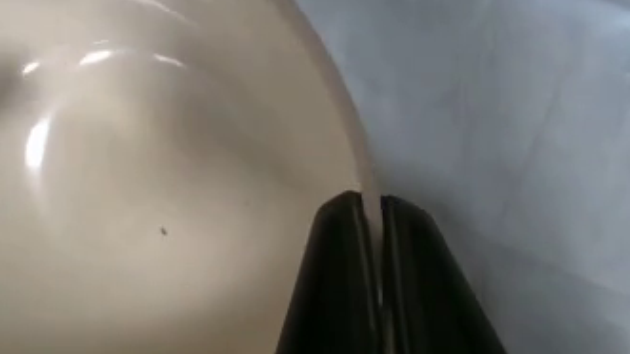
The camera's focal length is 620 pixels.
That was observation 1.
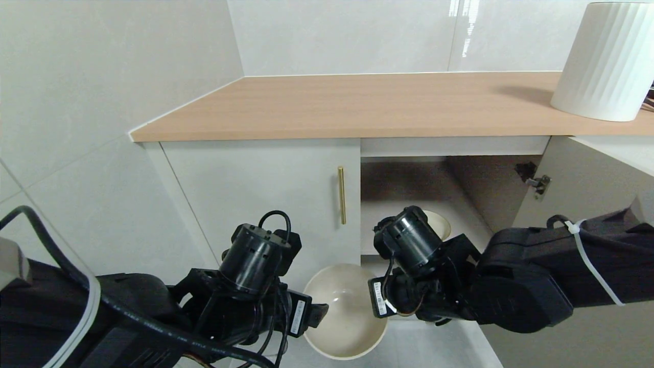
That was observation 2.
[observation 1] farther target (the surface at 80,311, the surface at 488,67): the surface at 488,67
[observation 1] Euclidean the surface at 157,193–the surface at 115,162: 15 millimetres
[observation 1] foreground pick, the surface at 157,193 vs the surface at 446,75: the surface at 157,193
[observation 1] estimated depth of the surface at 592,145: 640 millimetres
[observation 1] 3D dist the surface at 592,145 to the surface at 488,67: 134 millimetres
